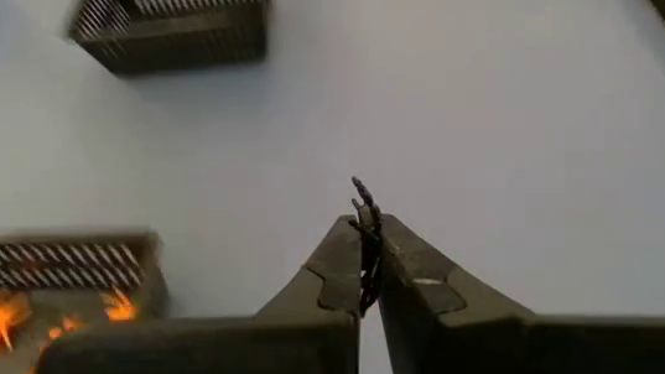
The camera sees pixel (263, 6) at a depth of 285 millimeters.
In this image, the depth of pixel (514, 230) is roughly 245 millimeters.
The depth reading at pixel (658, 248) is 235 millimeters.
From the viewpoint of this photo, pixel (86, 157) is 290 millimeters away.
